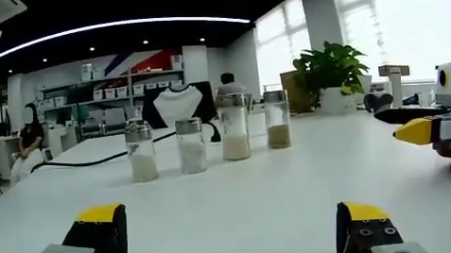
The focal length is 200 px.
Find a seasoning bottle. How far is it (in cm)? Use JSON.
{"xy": [192, 148], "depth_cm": 30.3}
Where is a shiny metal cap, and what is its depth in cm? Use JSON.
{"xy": [185, 126], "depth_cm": 30.2}
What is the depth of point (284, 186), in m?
0.23
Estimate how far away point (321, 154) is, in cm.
33.1
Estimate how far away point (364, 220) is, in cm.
7.0
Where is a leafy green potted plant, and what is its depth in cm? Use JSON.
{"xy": [328, 73], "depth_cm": 83.0}
